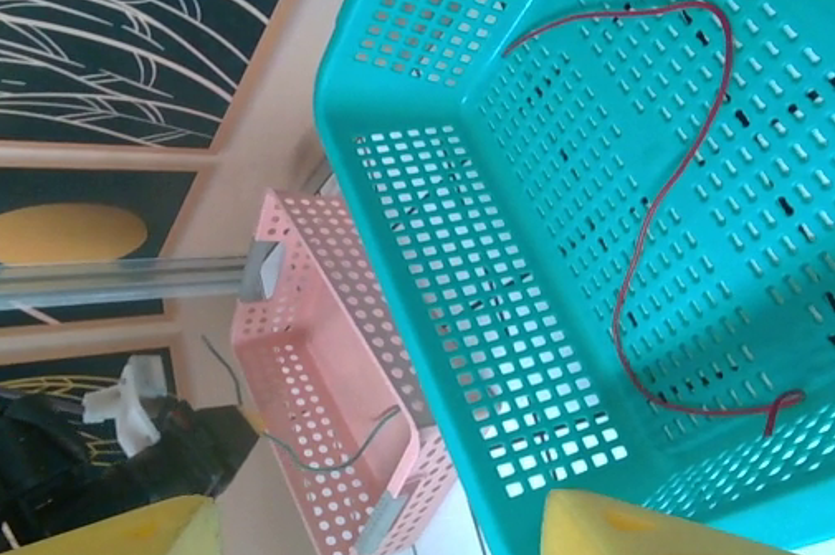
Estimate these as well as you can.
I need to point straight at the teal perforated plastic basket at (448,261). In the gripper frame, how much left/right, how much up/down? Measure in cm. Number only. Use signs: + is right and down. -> (4.8, 9.3)
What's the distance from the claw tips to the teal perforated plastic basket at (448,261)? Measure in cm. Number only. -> 31.5
